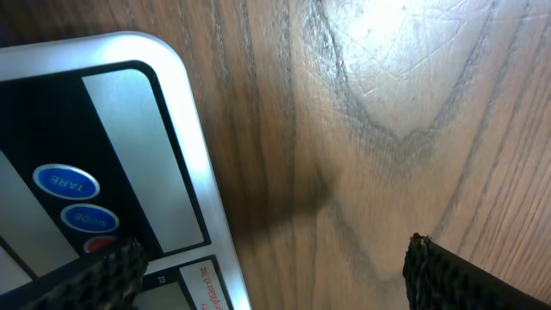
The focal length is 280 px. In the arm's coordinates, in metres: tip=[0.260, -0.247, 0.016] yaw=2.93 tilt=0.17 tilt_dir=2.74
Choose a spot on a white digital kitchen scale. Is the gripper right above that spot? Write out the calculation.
White digital kitchen scale: at (200, 164)
Spot straight below the gripper: (264, 203)
Gap right in the image ≈ -0.022 m
Gap up in the image ≈ 0.029 m
Image right, in the arm's axes = (cos(yaw), sin(yaw)) = (cos(2.93), sin(2.93)) = (-0.978, 0.210)
Image up, in the arm's axes = (-sin(yaw), cos(yaw)) = (-0.210, -0.978)
Move = gap right × image right + gap up × image up = -0.022 × (-0.978, 0.210) + 0.029 × (-0.210, -0.978) = (0.015, -0.033) m
Goal = tip + move = (0.260, -0.247) + (0.015, -0.033) = (0.275, -0.280) m
Length of the move = √(0.015² + (-0.033)²) = 0.036 m
Lined up (within 0.02 m)? 0.036 ≥ 0.02, so no
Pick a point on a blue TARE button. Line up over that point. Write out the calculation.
Blue TARE button: at (66, 182)
Spot straight below the gripper: (264, 203)
Gap right in the image ≈ -0.059 m
Gap up in the image ≈ 0.030 m
Image right, in the arm's axes = (cos(yaw), sin(yaw)) = (cos(2.93), sin(2.93)) = (-0.978, 0.210)
Image up, in the arm's axes = (-sin(yaw), cos(yaw)) = (-0.210, -0.978)
Move = gap right × image right + gap up × image up = -0.059 × (-0.978, 0.210) + 0.030 × (-0.210, -0.978) = (0.051, -0.042) m
Goal = tip + move = (0.260, -0.247) + (0.051, -0.042) = (0.311, -0.289) m
Length of the move = √(0.051² + (-0.042)²) = 0.066 m
Already lined up (within 0.02 m)? 0.066 ≥ 0.02, so no
